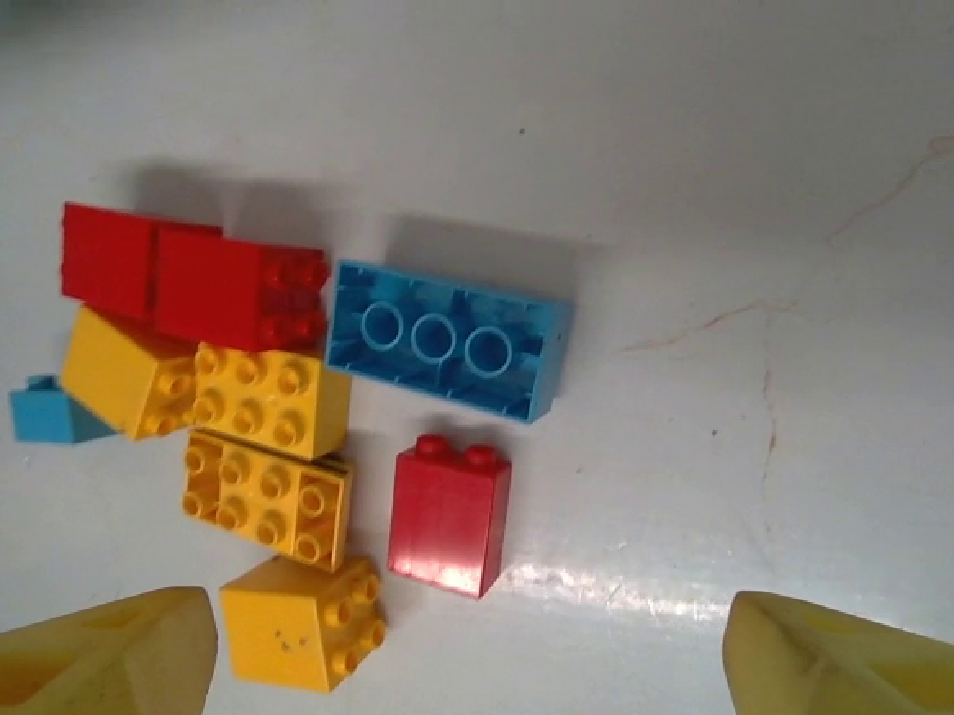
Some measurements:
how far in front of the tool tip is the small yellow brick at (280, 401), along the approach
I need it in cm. about 10.7 cm
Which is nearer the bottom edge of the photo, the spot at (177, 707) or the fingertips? the spot at (177, 707)
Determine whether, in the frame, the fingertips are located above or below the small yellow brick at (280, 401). below
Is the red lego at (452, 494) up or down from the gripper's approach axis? down
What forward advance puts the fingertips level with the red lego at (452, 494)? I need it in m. about 0.083 m
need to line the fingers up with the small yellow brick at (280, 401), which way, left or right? left
